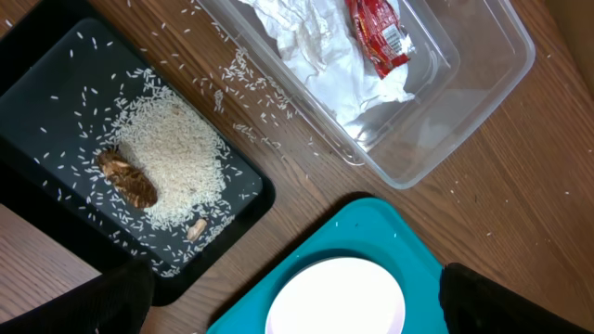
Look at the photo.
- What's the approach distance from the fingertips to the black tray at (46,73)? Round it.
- 22 centimetres
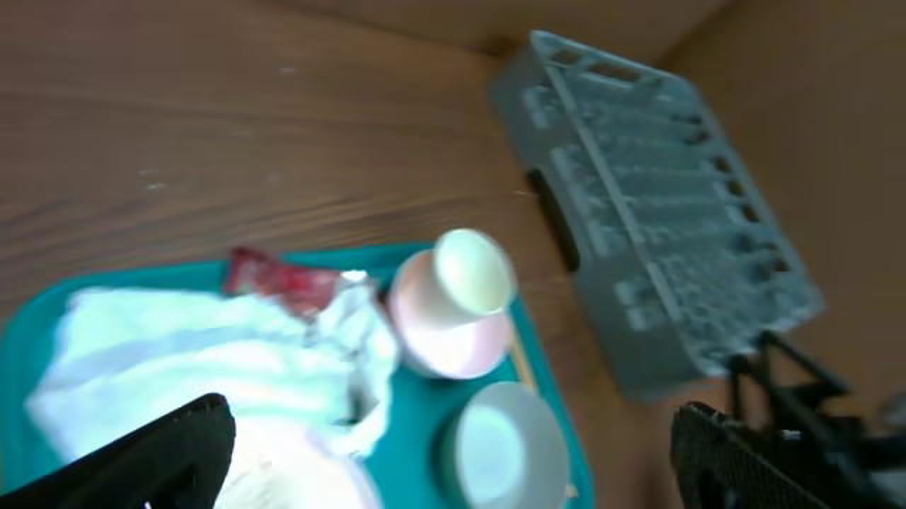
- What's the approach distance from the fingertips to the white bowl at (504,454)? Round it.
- 23 centimetres
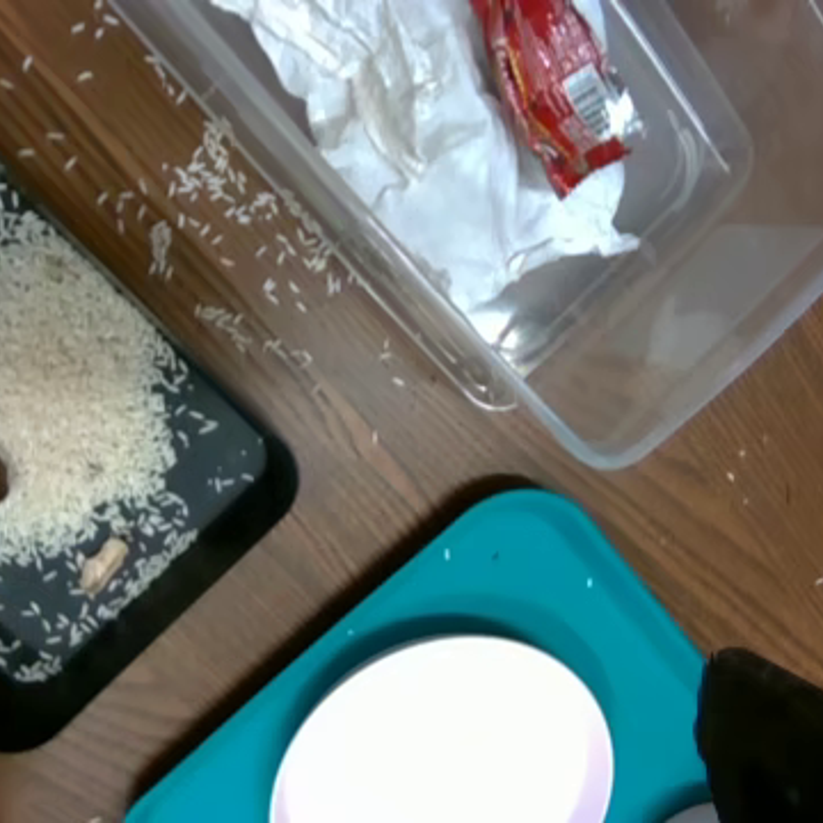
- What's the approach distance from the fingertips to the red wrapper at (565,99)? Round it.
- 28 centimetres
